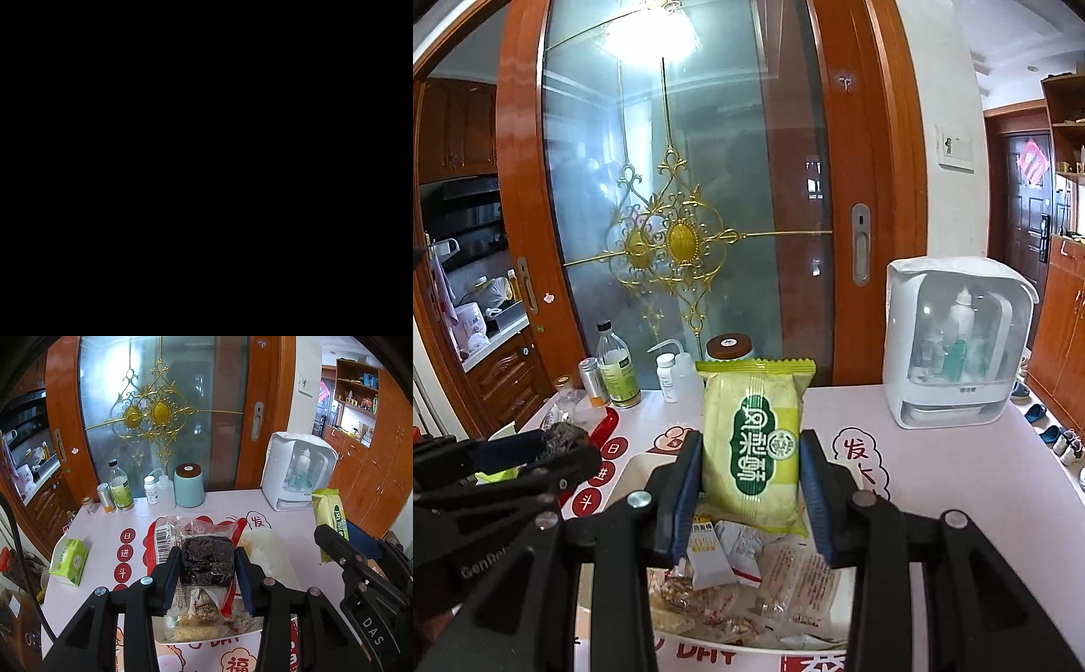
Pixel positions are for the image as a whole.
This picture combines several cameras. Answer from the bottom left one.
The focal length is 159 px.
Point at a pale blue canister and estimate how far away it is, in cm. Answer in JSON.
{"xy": [189, 485], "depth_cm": 51.9}
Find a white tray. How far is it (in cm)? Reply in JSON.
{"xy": [273, 558], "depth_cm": 37.9}
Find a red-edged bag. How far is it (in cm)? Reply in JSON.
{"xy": [180, 529], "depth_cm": 13.5}
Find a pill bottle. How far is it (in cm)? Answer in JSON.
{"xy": [151, 490], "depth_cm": 54.4}
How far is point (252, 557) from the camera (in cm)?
42.5
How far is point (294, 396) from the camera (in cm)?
42.0
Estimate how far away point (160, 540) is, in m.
0.132
